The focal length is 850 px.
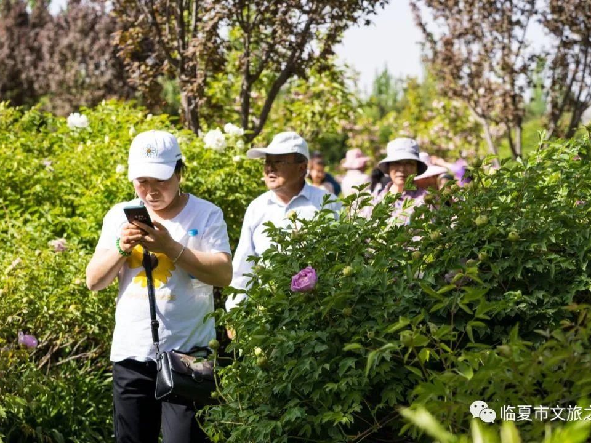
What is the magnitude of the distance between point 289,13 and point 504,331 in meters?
5.16

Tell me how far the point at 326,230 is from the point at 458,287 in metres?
0.58

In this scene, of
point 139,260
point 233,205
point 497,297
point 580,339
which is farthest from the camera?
point 233,205

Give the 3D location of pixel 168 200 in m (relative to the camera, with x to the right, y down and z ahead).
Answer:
(-0.54, -0.09, 3.62)

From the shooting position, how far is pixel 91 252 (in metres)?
5.77

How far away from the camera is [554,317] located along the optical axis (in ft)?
7.93

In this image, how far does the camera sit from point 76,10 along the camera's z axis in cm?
1791

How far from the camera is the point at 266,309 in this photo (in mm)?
2683

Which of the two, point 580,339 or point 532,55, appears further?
point 532,55

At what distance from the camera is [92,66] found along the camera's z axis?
17.1 m

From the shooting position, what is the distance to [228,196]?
610 centimetres

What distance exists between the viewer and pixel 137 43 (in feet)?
24.3

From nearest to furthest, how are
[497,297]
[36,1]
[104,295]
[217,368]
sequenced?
[497,297], [217,368], [104,295], [36,1]

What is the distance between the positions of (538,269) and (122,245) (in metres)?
1.68

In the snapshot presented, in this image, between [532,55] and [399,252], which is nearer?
[399,252]

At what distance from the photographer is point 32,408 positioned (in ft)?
14.3

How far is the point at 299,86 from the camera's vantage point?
11055 mm

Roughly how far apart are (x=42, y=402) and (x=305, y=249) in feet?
8.99

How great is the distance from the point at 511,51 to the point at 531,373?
8669 millimetres

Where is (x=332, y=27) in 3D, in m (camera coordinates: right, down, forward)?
(0.32, -1.65, 7.25)

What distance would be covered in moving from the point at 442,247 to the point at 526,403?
30.6 inches

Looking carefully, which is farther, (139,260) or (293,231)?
(139,260)

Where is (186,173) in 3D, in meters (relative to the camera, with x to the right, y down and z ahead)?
(-0.77, -0.34, 6.01)
